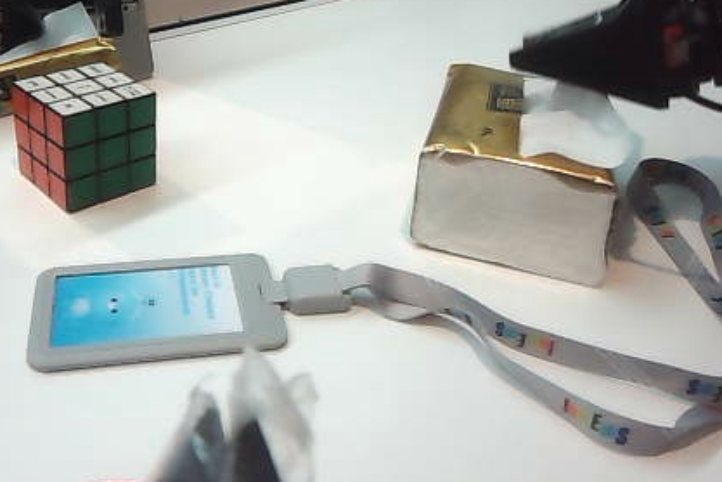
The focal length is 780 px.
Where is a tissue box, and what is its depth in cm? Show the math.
Pixel: (497, 205)
Opposite edges: (423, 149), (615, 194)
Apparent span = √((615 − 423)² + (194 − 149)²) = 197 px
Physical span ≈ 9.4 cm
Depth = focal length × physical span ÷ apparent span = 780 × 9.4 ÷ 197 = 37.2 cm
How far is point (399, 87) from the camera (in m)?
0.621
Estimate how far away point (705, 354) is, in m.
0.363
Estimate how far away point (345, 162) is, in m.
0.503
